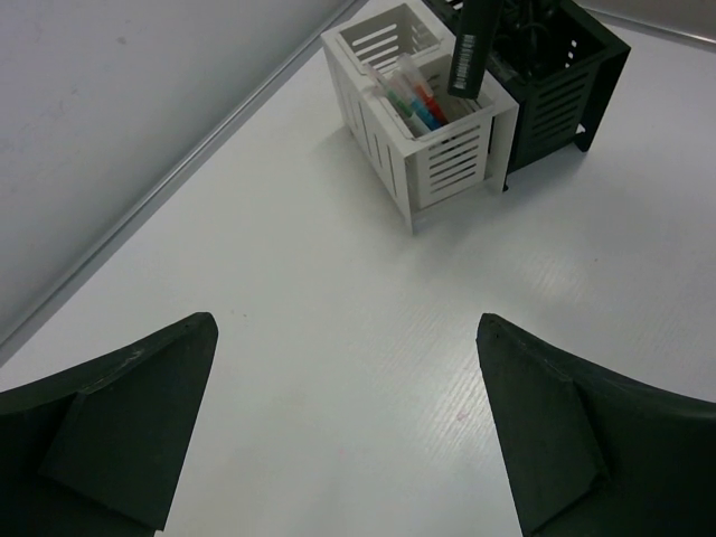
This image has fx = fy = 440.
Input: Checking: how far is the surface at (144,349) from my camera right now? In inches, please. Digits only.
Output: 4
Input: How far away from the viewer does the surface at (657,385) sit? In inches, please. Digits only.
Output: 14
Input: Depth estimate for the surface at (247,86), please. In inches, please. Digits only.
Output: 25
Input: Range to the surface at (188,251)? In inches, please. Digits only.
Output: 20
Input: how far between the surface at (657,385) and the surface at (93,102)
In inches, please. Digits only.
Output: 25
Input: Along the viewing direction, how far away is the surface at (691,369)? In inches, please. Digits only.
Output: 14
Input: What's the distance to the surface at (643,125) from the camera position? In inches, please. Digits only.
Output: 19
